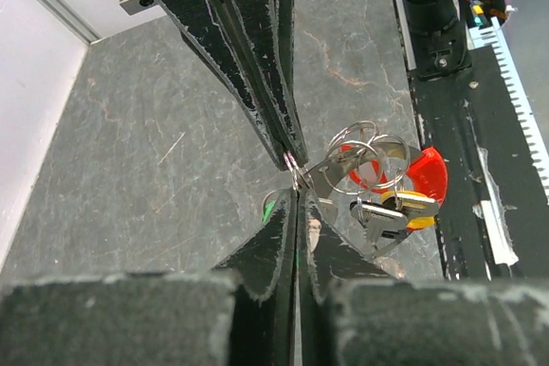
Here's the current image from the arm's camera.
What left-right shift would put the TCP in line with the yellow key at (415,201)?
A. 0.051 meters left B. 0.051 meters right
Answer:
B
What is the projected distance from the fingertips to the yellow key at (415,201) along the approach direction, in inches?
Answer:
0.6 inches.
